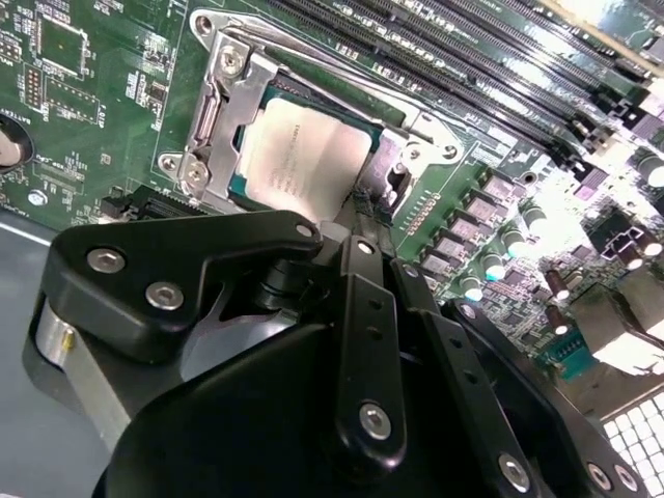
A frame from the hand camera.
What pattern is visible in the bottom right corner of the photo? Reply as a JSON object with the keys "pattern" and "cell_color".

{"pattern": "grid", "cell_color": "white"}

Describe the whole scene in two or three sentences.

A black gripper with silver screws reaches in from the bottom of the photo toward a processor in a metal socket frame. The processor sits on a green motherboard, with long dark memory slots at the upper right and various small electronic components around it. A plain grey area is visible at the lower left.

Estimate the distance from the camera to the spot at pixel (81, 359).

~7.0 centimeters

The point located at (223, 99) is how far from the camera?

~14.2 centimeters

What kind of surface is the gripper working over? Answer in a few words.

A green computer circuit board

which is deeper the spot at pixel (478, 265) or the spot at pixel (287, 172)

the spot at pixel (478, 265)

